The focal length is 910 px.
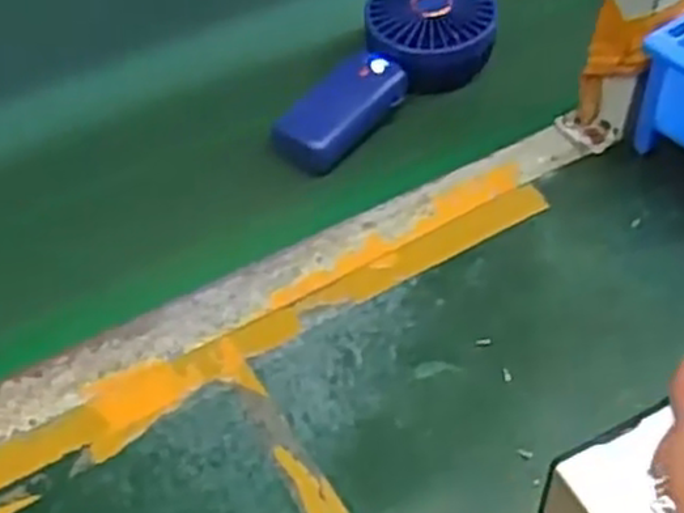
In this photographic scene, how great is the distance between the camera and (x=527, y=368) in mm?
455

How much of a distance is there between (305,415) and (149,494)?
8.2 centimetres

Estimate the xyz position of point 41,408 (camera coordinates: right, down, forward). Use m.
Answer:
(-0.149, 0.075, 0.450)

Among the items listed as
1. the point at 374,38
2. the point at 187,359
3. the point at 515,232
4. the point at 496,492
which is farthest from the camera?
the point at 374,38

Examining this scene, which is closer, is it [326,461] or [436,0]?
[326,461]

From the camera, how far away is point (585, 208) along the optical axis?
51.9 centimetres

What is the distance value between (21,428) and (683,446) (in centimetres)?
33.8

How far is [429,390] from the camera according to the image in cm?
45.1

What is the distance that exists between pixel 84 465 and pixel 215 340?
0.293ft

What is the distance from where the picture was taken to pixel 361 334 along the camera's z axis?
1.556ft

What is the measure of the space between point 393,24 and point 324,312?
0.711 ft

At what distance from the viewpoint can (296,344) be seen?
0.470 meters

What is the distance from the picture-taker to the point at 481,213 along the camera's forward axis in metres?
0.525

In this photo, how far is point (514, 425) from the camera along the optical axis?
43.3 cm

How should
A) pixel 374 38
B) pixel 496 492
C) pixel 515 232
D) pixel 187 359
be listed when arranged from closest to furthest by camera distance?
pixel 496 492 → pixel 187 359 → pixel 515 232 → pixel 374 38

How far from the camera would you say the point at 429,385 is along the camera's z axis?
45.2 centimetres

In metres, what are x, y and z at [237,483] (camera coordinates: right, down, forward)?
(-0.049, 0.106, 0.421)

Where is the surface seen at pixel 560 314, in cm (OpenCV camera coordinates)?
(11.5, 3.1, 47.5)

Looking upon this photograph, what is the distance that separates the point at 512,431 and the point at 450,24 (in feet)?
0.936

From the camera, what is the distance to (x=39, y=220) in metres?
0.549

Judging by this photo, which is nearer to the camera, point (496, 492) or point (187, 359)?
point (496, 492)

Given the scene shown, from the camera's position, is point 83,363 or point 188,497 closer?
point 188,497

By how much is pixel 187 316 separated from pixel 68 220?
0.123 metres
